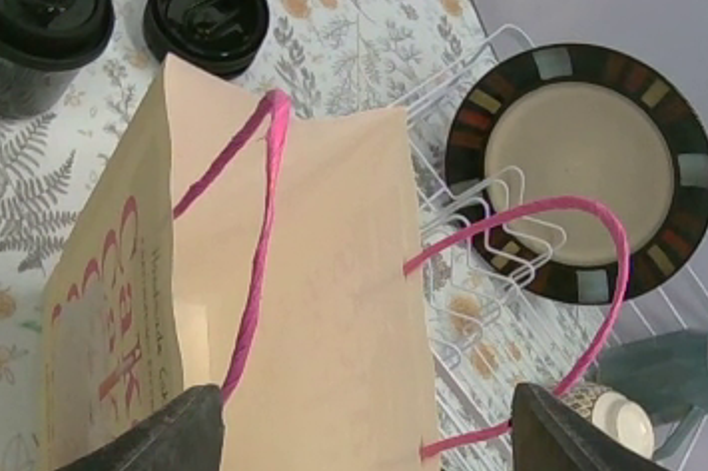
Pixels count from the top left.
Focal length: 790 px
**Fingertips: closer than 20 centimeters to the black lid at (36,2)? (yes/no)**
no

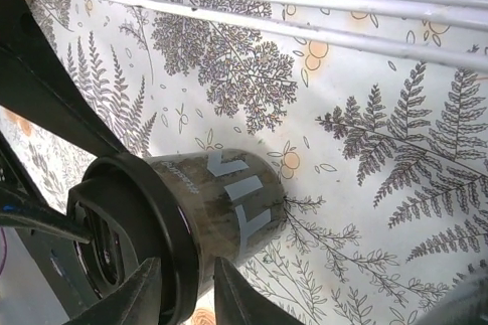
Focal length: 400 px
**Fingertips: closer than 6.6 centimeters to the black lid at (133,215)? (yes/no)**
yes

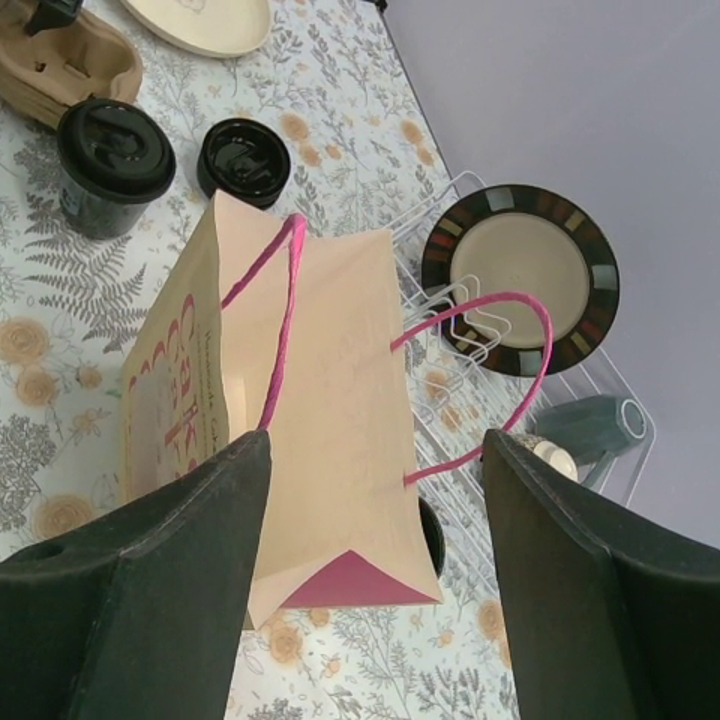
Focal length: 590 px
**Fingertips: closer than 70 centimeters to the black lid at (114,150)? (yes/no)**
yes

